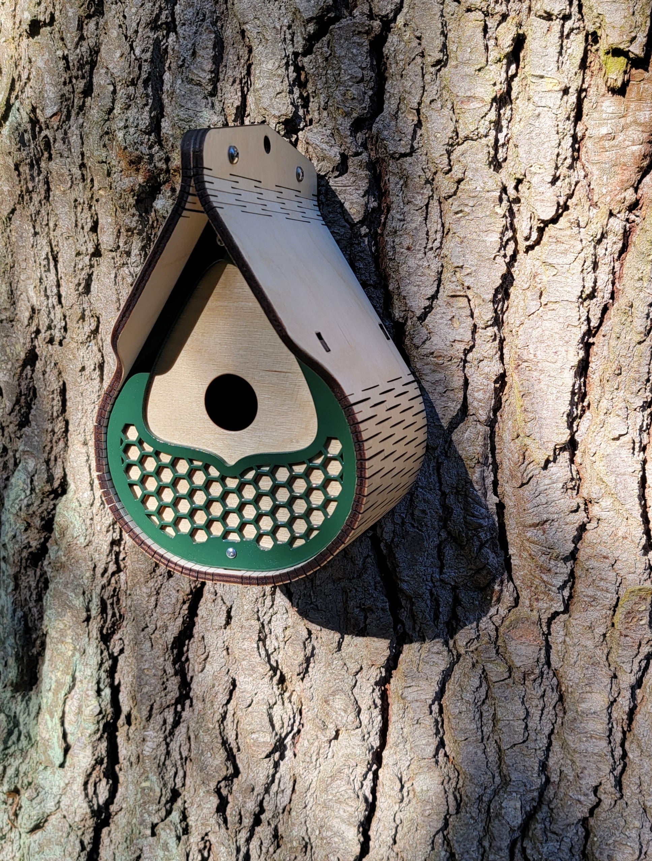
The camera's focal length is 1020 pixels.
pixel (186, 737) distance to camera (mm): 749
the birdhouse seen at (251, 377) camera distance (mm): 587
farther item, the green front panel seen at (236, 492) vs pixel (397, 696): pixel (397, 696)
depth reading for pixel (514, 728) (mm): 709
